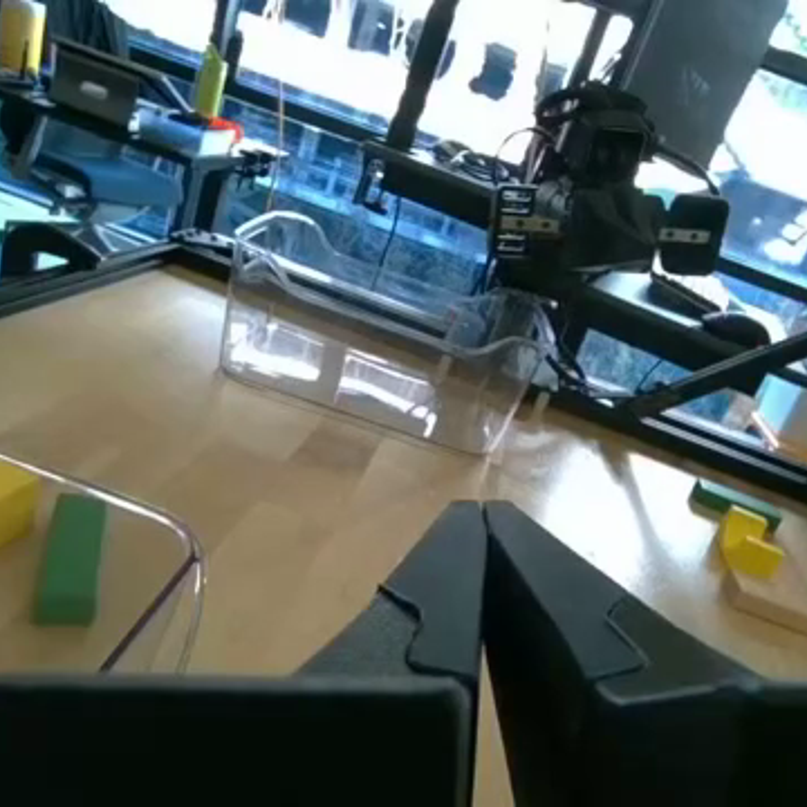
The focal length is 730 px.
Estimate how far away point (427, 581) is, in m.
0.076
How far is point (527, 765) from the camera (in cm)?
7.9
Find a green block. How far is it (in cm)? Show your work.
Location: (63, 604)
Edge pixels: (43, 557), (99, 563)
Span in the image = sqrt((99 - 43)^2 + (563 - 557)^2) = 56 px
Actual span: about 2.4 cm
Depth = focal length * actual span / span in the image = 730 * 2.4 / 56 = 31.3 cm
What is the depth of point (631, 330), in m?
1.096
